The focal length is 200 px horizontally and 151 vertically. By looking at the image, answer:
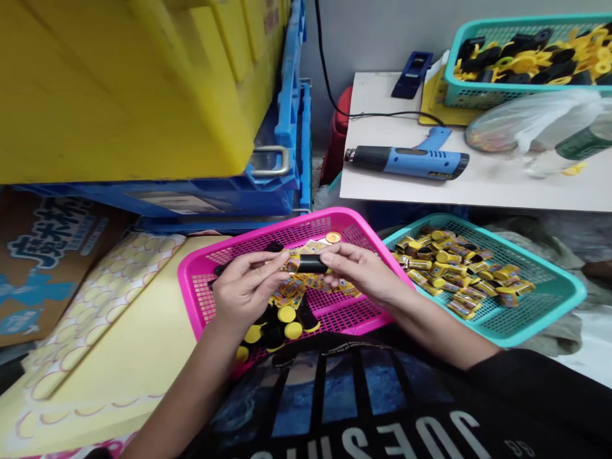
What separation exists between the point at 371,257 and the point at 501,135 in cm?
49.2

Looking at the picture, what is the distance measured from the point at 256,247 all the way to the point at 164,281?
23.2 centimetres

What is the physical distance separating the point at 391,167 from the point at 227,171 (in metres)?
0.373

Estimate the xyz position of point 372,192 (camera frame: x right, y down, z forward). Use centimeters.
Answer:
(15.1, -11.3, 45.9)

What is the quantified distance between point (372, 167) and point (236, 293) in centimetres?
43.7

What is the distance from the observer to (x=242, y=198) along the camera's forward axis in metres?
0.349

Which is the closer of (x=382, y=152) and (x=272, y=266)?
(x=272, y=266)

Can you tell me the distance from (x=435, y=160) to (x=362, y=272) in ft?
1.204

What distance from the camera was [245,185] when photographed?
0.263m

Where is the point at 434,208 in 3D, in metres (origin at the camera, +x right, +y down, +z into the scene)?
(0.374, -0.080, 0.584)

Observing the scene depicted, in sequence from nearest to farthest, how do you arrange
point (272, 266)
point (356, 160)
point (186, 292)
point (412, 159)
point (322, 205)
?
point (272, 266)
point (186, 292)
point (412, 159)
point (356, 160)
point (322, 205)

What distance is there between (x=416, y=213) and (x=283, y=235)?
1.447 ft

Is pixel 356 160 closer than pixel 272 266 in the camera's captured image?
No

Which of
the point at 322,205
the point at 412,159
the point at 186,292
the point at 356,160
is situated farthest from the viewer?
the point at 322,205

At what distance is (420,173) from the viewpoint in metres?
0.431

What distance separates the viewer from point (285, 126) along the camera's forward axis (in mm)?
253

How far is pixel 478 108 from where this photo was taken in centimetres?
49.5

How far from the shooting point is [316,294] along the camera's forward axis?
0.406 metres

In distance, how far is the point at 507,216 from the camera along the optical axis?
621mm

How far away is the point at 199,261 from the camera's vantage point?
0.369m

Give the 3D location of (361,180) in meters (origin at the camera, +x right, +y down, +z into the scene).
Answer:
(0.129, -0.152, 0.471)

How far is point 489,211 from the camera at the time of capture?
2.181ft
